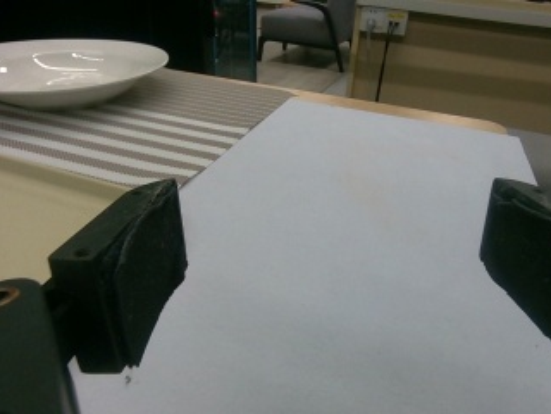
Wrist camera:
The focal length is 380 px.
Compare the depth of the spot at pixel 383,135 and the plate located at 54,66; which is closer to the camera? Answer in a sentence.

Pretty sure it's the spot at pixel 383,135.

Compare the depth of the spot at pixel 221,71 and the spot at pixel 140,264; which is closer to the camera? Answer in a sentence.

Pretty sure it's the spot at pixel 140,264.

Compare the depth of the white sheet located at 353,225 and the spot at pixel 231,138; which is closer to the camera? Answer in a sentence.

Pretty sure it's the white sheet located at 353,225.

Compare the depth of the spot at pixel 224,47 and the spot at pixel 152,62; which is closer to the camera? Answer in a sentence.

Pretty sure it's the spot at pixel 152,62.

How far away from the viewer does the spot at pixel 100,188 sit? I need it in cm. Answer in a sentence.

The depth is 24.6 centimetres.

How far is the plate located at 54,66 from the white sheet located at 353,225? I need it in cm. Tell me briefly.

About 42.0 centimetres.

